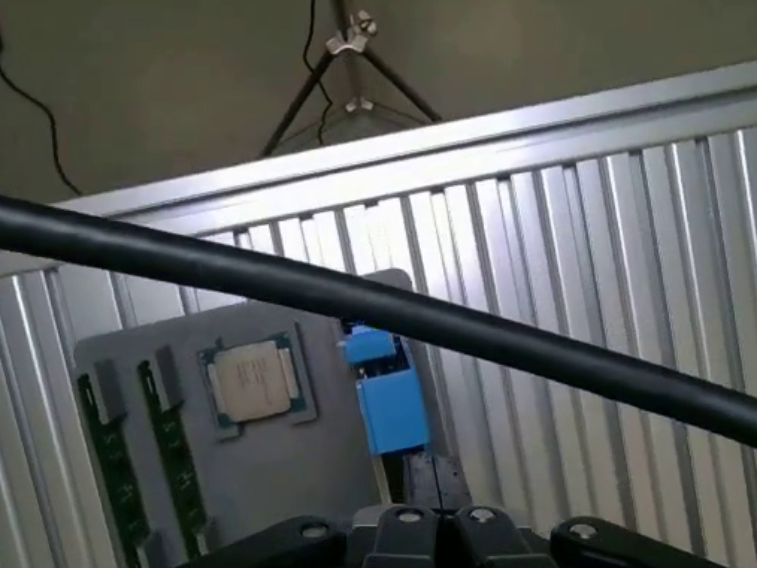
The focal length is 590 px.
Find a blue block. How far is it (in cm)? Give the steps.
Location: (390, 399)
Endpoints: (363, 419), (422, 405)
Apparent span = √((422 − 363)² + (419 − 405)²) = 61 px
Physical span ≈ 2.0 cm
Distance = focal length × physical span ÷ apparent span = 590 × 2.0 ÷ 61 = 19.3 cm
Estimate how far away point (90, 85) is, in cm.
119.3
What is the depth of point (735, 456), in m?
0.364
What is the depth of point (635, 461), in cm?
36.4
